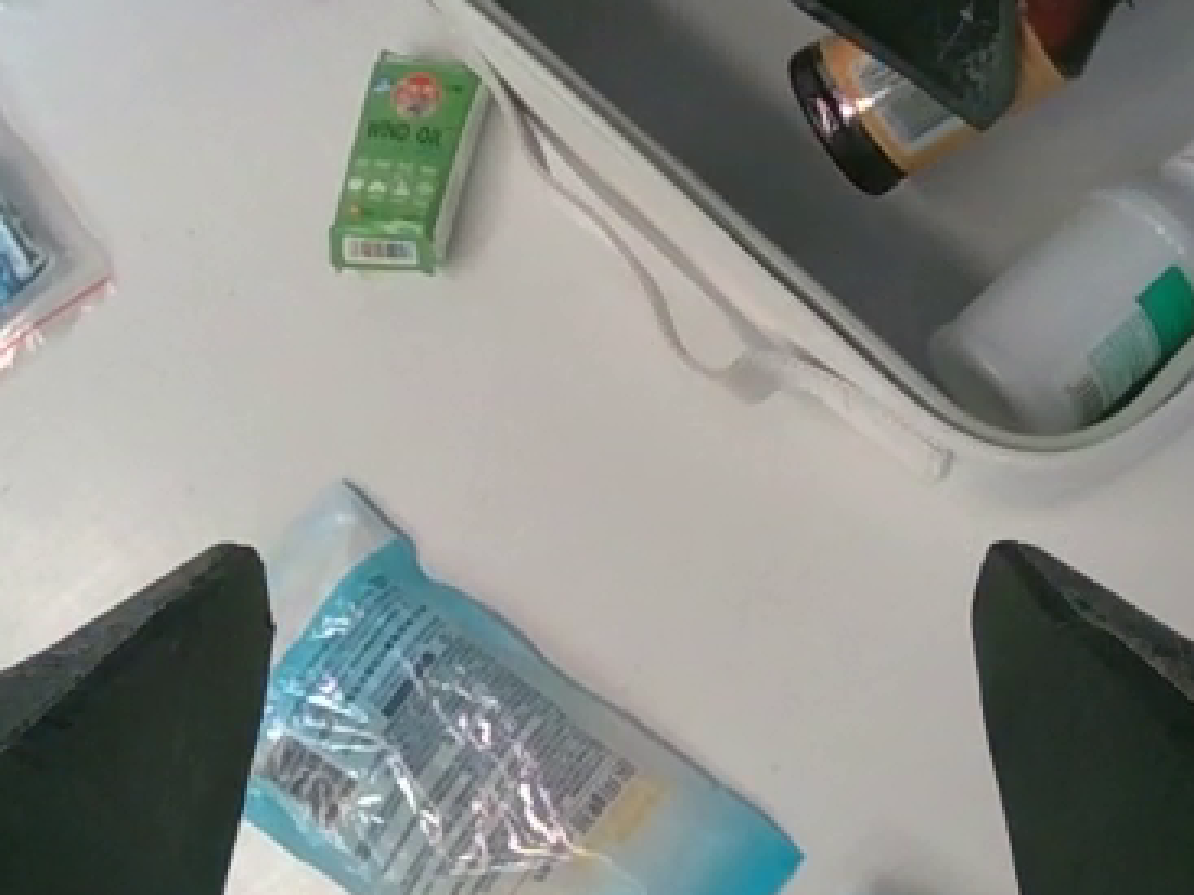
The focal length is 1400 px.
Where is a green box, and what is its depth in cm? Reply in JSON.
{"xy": [427, 99], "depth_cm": 42.7}
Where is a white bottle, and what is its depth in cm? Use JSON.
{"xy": [1078, 320], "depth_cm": 34.9}
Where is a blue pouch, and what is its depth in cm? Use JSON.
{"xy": [496, 808], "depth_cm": 38.1}
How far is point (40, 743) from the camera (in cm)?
9.2
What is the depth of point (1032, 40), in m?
0.341
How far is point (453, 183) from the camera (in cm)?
42.7
